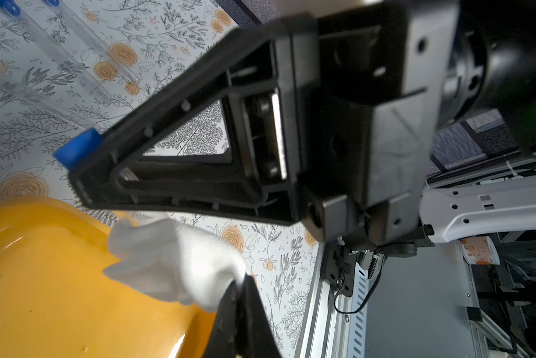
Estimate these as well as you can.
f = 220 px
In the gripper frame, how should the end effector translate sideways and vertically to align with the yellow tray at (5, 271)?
To line the gripper up with the yellow tray at (5, 271) in its own frame, it should move 7.9 in left and 3.1 in down.
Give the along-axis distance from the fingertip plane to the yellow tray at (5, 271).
The forward distance from the fingertips along the gripper's pointing direction to the yellow tray at (5, 271) is 2.7 in.
